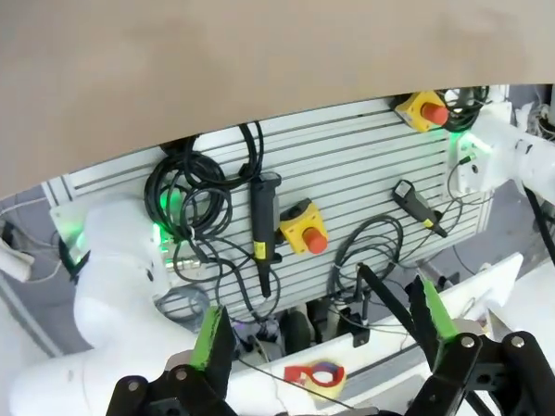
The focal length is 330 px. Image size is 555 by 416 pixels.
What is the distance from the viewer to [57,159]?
356mm

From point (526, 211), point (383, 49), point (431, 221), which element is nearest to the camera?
point (383, 49)

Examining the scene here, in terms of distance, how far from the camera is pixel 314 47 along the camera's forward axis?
38.9 centimetres

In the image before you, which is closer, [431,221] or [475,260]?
[431,221]

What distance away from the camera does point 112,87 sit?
33.9 centimetres

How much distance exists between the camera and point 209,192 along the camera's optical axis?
55.8 cm

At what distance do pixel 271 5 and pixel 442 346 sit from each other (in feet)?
1.270

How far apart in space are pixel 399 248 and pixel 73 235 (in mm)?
749

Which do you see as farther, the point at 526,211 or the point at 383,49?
the point at 526,211

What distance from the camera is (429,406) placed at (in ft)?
0.214

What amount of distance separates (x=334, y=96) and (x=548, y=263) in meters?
3.986

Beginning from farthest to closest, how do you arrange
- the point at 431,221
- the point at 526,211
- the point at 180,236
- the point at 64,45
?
the point at 526,211 → the point at 431,221 → the point at 180,236 → the point at 64,45

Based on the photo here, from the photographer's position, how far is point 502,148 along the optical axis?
610 millimetres

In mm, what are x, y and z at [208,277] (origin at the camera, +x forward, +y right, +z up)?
(670, -142, -142)

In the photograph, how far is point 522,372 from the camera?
7.0 cm

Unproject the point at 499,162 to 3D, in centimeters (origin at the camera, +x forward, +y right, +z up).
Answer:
(62.9, 49.4, 10.6)

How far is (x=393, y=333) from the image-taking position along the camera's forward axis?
854mm

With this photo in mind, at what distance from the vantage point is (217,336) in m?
0.115

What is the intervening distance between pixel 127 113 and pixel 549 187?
740mm

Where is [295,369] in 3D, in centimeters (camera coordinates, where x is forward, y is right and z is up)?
(78.7, 4.3, -41.1)

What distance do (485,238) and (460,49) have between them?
8.265 ft

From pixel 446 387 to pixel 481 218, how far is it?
3.297ft
